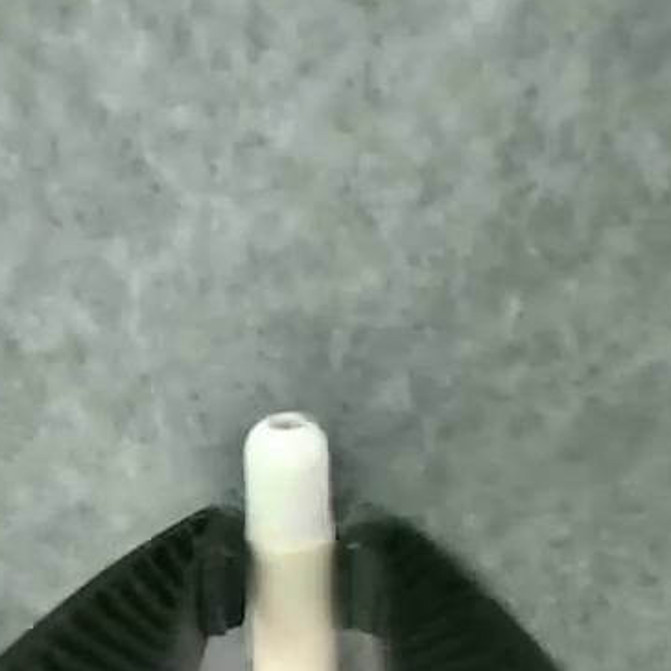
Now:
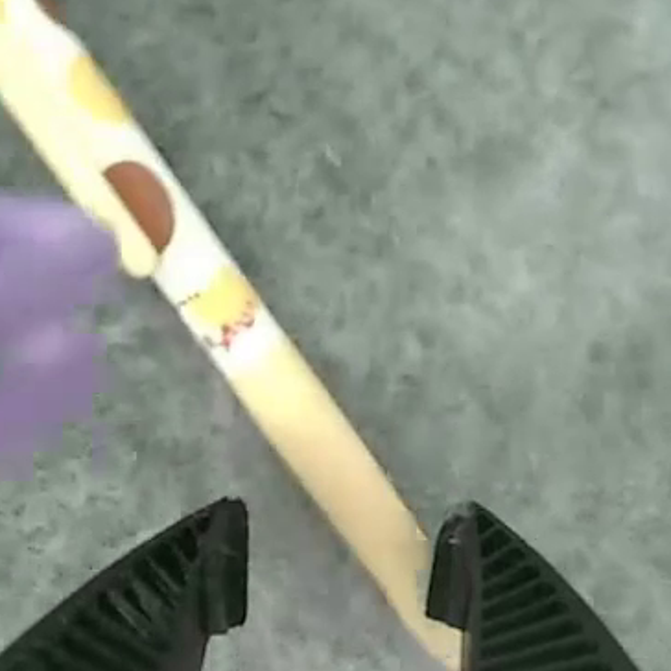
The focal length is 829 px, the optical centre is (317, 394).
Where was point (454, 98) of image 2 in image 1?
out of view
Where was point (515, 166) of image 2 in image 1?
out of view
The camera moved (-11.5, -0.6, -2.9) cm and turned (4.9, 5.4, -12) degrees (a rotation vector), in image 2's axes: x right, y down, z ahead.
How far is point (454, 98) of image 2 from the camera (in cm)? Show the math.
In image 1: out of view, so can't triangulate
Estimated depth: about 11.7 cm
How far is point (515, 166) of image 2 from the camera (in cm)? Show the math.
In image 1: out of view, so can't triangulate
Estimated depth: about 12.0 cm
